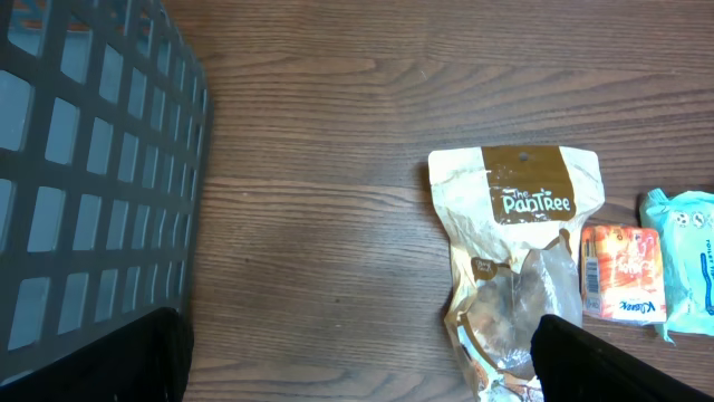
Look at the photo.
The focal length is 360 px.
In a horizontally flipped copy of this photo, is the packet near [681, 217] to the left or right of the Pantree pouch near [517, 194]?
left
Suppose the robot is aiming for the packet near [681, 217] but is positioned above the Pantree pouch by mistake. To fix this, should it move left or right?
right
